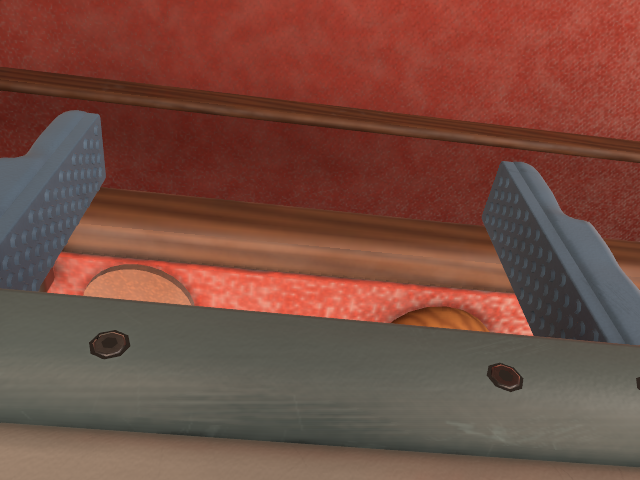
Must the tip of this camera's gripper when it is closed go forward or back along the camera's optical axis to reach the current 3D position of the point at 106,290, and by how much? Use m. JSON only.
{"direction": "forward", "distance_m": 0.239}

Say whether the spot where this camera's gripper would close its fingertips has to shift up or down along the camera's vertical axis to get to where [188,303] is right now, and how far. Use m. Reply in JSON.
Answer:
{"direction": "down", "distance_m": 0.066}

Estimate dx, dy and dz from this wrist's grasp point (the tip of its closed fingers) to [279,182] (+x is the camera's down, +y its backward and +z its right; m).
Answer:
(-0.101, -1.035, -0.080)

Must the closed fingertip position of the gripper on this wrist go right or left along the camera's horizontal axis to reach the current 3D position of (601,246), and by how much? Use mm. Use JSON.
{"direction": "right", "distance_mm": 69}

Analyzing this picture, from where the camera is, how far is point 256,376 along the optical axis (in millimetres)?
69

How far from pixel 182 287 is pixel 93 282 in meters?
0.061

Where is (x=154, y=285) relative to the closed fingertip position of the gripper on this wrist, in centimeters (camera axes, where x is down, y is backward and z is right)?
(5.2, -23.7, -11.1)

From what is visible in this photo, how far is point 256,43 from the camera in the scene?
103.1 centimetres

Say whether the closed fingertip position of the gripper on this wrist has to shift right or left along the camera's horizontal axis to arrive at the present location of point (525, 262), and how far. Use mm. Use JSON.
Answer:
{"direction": "right", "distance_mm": 55}

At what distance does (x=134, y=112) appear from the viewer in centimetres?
110.5

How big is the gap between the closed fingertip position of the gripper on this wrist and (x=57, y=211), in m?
0.066

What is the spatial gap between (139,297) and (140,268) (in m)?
0.025

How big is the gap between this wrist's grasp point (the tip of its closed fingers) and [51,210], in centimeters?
6.7

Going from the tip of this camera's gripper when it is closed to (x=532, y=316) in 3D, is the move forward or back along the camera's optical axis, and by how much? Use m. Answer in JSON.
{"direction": "back", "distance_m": 0.031}

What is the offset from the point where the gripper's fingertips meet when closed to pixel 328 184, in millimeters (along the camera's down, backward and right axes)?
(-97, -1039, 23)

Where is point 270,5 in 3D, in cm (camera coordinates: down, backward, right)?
(-41.0, -99.4, -8.6)

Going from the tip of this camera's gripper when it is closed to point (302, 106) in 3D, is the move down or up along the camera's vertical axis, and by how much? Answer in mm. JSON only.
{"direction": "up", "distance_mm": 190}

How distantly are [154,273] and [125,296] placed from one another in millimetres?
31

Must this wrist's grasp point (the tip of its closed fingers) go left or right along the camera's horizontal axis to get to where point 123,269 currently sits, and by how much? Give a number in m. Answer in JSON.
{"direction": "left", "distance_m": 0.130}

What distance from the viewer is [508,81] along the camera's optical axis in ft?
3.535
